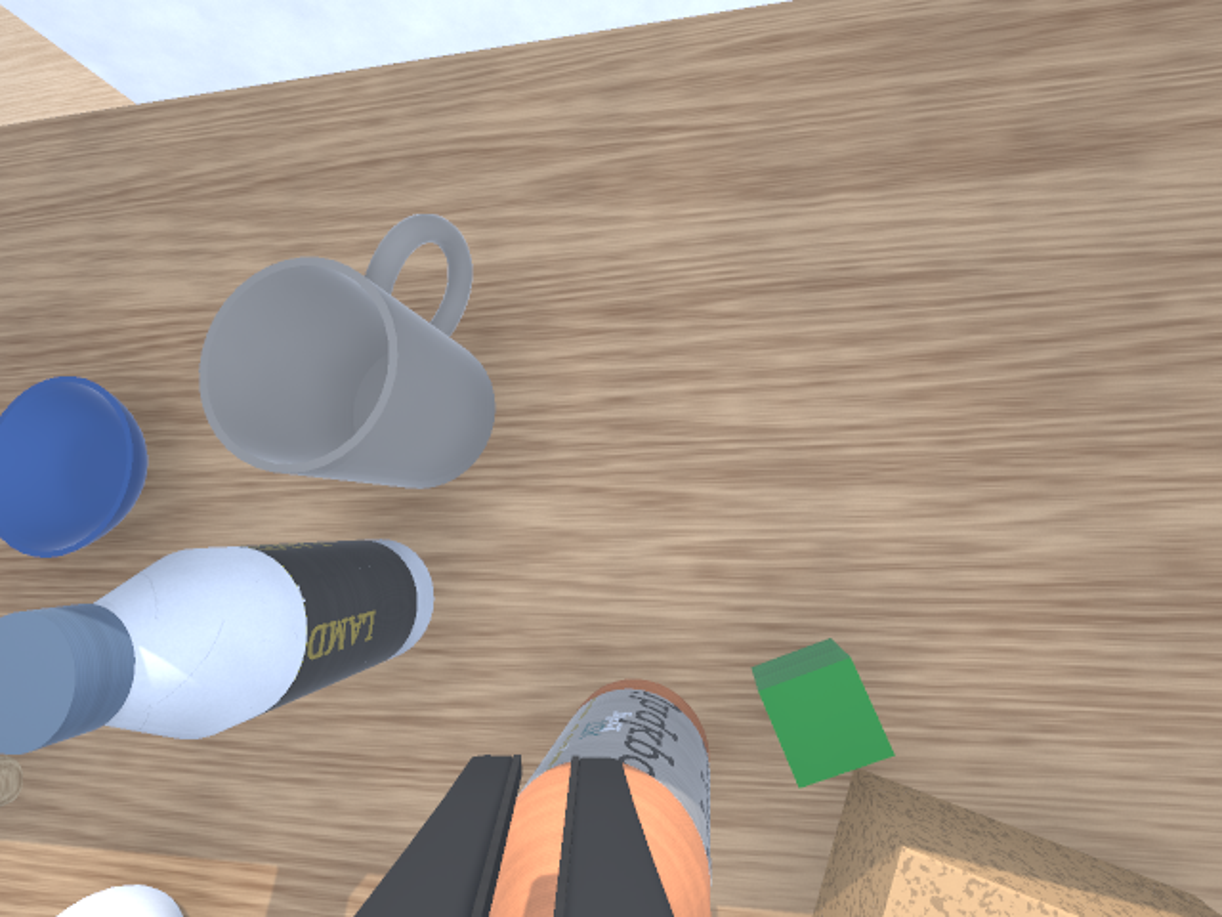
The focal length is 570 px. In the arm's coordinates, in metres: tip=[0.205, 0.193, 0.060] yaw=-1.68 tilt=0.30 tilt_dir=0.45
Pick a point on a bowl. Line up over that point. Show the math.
Bowl: pixel (67, 467)
Going straight down, the gripper lands at: (645, 616)
Error right in the picture ~ -0.297 m
Error up in the picture ~ 0.062 m
Picture right, in the arm's axes = (cos(yaw), sin(yaw)) = (cos(-1.68), sin(-1.68)) = (-0.109, -0.994)
Picture up, in the arm's axes = (-sin(yaw), cos(yaw)) = (0.994, -0.109)
Move = error right * picture right + error up * picture up = -0.297 * (-0.109, -0.994) + 0.062 * (0.994, -0.109) = (0.094, 0.288) m
Target = tip + move = (0.205, 0.193) + (0.094, 0.288) = (0.299, 0.481) m
Length of the move = sqrt(0.094**2 + 0.288**2) = 0.303 m
Lined up before the move (within 0.02 m)? 0.303 >= 0.02, so no
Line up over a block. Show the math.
Block: pixel (821, 713)
Going straight down, the gripper lands at: (645, 616)
Error right in the picture ~ 0.064 m
Error up in the picture ~ -0.023 m
Picture right, in the arm's axes = (cos(yaw), sin(yaw)) = (cos(-1.68), sin(-1.68)) = (-0.109, -0.994)
Picture up, in the arm's axes = (-sin(yaw), cos(yaw)) = (0.994, -0.109)
Move = error right * picture right + error up * picture up = 0.064 * (-0.109, -0.994) + (-0.023) * (0.994, -0.109) = (-0.030, -0.061) m
Target = tip + move = (0.205, 0.193) + (-0.030, -0.061) = (0.175, 0.132) m
Length of the move = sqrt((-0.030)**2 + (-0.061)**2) = 0.068 m
Lined up before the move (within 0.02 m)? 0.068 >= 0.02, so no
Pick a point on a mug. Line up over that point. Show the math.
Mug: pixel (331, 369)
Going straight down, the gripper lands at: (645, 616)
Error right in the picture ~ -0.135 m
Error up in the picture ~ 0.103 m
Picture right, in the arm's axes = (cos(yaw), sin(yaw)) = (cos(-1.68), sin(-1.68)) = (-0.109, -0.994)
Picture up, in the arm's axes = (-sin(yaw), cos(yaw)) = (0.994, -0.109)
Move = error right * picture right + error up * picture up = -0.135 * (-0.109, -0.994) + 0.103 * (0.994, -0.109) = (0.117, 0.123) m
Target = tip + move = (0.205, 0.193) + (0.117, 0.123) = (0.322, 0.316) m
Length of the move = sqrt(0.117**2 + 0.123**2) = 0.170 m
Lined up before the move (within 0.02 m)? 0.170 >= 0.02, so no
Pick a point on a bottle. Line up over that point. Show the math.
Bottle: pixel (657, 784)
Going straight down, the gripper lands at: (645, 616)
Error right in the picture ~ 0.012 m
Error up in the picture ~ -0.029 m
Picture right, in the arm's axes = (cos(yaw), sin(yaw)) = (cos(-1.68), sin(-1.68)) = (-0.109, -0.994)
Picture up, in the arm's axes = (-sin(yaw), cos(yaw)) = (0.994, -0.109)
Move = error right * picture right + error up * picture up = 0.012 * (-0.109, -0.994) + (-0.029) * (0.994, -0.109) = (-0.030, -0.009) m
Target = tip + move = (0.205, 0.193) + (-0.030, -0.009) = (0.175, 0.184) m
Length of the move = sqrt((-0.030)**2 + (-0.009)**2) = 0.031 m
Lined up before the move (within 0.02 m)? 0.031 >= 0.02, so no
